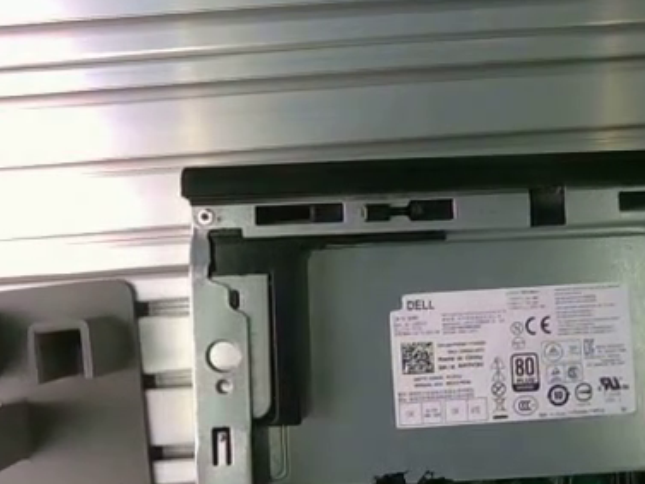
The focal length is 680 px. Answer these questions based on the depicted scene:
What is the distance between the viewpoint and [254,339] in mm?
202

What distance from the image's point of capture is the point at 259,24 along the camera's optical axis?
0.38m

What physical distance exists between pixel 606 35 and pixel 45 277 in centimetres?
34.1

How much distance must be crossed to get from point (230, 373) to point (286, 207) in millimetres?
52

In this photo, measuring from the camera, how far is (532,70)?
0.38 m

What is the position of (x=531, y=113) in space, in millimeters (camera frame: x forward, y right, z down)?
(374, 117, -72)

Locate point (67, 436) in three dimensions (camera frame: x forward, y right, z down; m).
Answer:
(0.368, -0.137, 0.105)

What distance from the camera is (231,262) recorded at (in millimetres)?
205

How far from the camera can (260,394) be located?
0.20 meters

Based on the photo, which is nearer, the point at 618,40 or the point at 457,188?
the point at 457,188

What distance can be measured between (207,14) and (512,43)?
17.1 centimetres

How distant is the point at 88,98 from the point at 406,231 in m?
0.25

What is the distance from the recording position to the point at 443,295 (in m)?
0.21

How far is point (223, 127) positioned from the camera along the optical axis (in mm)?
380

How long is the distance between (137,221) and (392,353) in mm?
213

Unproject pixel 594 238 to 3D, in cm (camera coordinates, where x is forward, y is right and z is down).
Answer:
(21.1, 8.7, -0.1)

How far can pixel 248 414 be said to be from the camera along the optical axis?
0.652ft

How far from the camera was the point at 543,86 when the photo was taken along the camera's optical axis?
1.229ft

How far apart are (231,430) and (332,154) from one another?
0.683 feet

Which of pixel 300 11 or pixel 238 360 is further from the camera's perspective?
pixel 300 11
